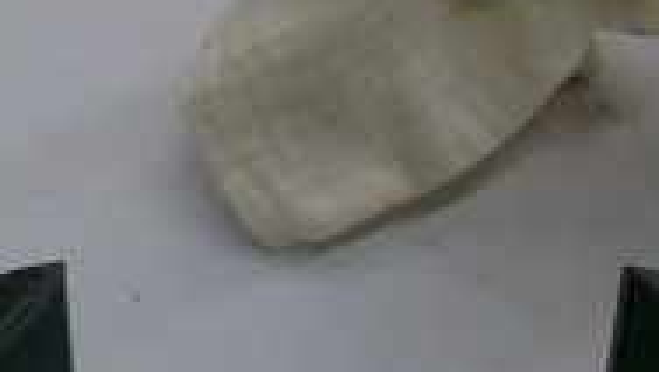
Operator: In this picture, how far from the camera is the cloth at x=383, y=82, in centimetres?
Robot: 23.1
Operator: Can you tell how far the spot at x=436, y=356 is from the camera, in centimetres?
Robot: 20.0
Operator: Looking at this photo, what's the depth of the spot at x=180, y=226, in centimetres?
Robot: 23.3
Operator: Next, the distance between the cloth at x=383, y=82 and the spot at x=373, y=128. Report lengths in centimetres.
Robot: 1.4
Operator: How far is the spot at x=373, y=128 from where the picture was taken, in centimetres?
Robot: 23.4
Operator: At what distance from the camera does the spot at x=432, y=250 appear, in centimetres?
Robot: 22.9
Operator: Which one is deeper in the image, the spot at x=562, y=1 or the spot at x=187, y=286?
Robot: spot at x=562, y=1
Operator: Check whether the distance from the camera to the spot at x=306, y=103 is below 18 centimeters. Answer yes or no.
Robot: no
